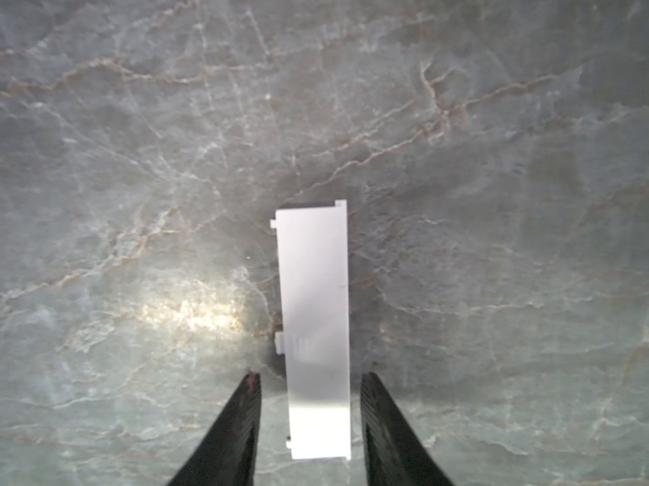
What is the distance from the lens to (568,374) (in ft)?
0.379

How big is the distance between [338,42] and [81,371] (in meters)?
0.149

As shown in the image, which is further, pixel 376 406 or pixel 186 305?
pixel 186 305

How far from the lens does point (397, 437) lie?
2.72 inches

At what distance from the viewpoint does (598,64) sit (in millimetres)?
91

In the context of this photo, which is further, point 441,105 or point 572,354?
point 572,354

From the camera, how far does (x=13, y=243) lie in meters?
0.092

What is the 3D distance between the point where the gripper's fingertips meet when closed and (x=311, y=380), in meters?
0.009

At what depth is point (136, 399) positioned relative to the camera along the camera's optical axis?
10.8 centimetres

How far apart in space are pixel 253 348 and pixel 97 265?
6.5cm

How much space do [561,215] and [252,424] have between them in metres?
0.123

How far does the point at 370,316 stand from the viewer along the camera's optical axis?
0.346 feet

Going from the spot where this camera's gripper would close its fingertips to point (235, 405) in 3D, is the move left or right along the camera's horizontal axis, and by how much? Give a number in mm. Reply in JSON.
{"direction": "left", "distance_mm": 20}

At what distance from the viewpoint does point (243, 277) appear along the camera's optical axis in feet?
0.327

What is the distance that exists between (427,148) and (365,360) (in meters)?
0.076

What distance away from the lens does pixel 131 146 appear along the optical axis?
3.46 inches

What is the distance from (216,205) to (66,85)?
0.195 ft

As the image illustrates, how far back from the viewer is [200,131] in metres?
0.088

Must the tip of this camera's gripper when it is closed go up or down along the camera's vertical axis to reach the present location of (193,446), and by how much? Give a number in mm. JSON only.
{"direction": "down", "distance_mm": 32}

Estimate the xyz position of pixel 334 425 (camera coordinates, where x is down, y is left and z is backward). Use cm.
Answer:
(6.7, -0.3, -11.0)

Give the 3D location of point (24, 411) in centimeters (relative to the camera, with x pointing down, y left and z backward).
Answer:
(6.5, 12.4, -10.7)

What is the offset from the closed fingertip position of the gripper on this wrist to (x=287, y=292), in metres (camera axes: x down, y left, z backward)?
(-0.032, 0.008, 0.000)

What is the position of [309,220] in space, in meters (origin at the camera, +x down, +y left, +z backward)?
(-0.007, 0.005, -0.092)

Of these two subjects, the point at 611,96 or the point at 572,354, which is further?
the point at 572,354
